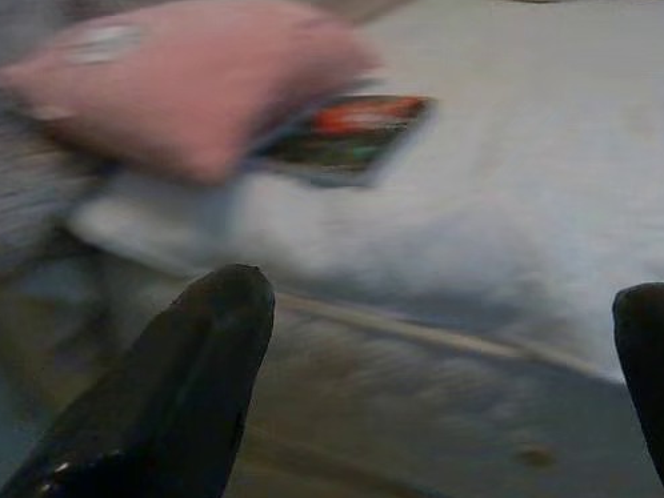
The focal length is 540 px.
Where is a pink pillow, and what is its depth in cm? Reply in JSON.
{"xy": [170, 89], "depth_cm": 52.2}
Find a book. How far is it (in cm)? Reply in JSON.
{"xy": [340, 144], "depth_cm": 58.5}
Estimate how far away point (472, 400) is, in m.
0.46
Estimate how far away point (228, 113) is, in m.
0.54
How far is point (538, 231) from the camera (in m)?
0.46
